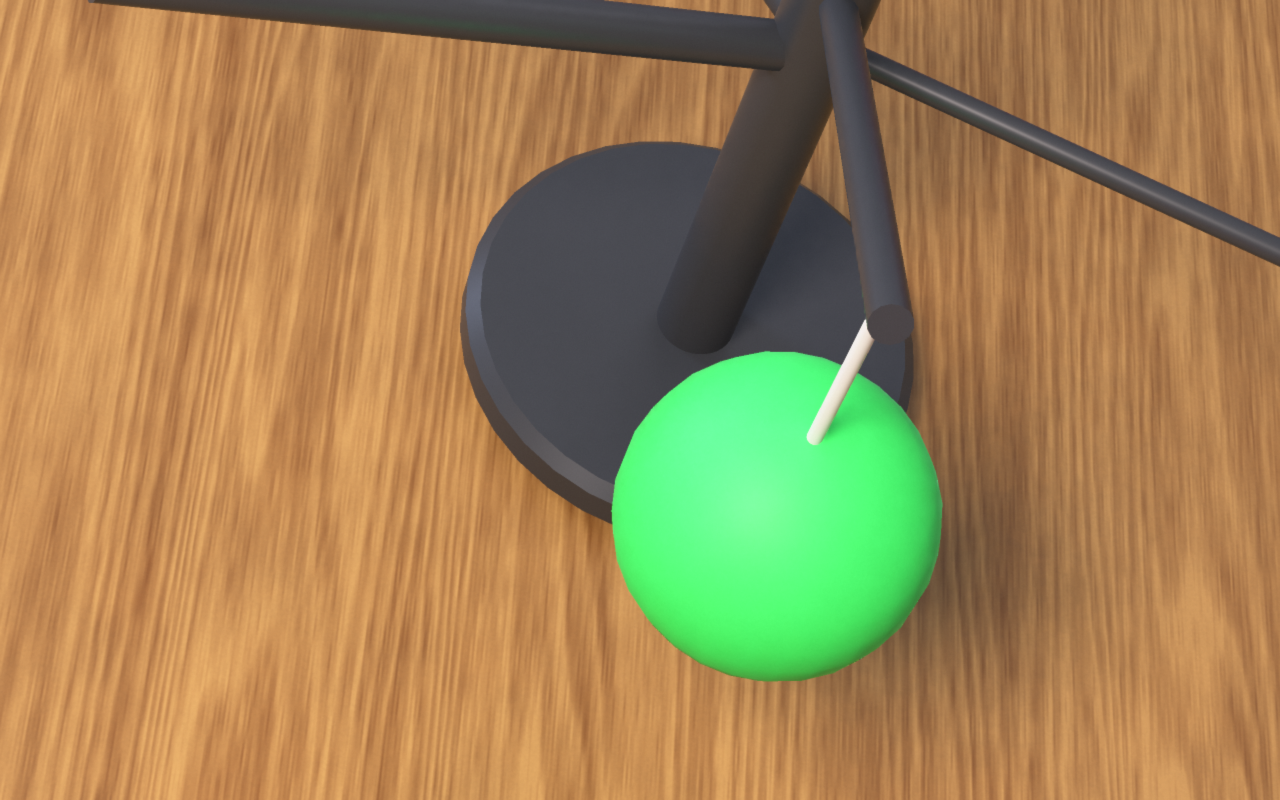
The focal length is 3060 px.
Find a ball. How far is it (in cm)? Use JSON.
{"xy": [776, 518], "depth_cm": 55.0}
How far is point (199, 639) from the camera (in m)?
0.667
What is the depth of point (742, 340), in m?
0.723
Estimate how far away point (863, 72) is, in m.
0.582
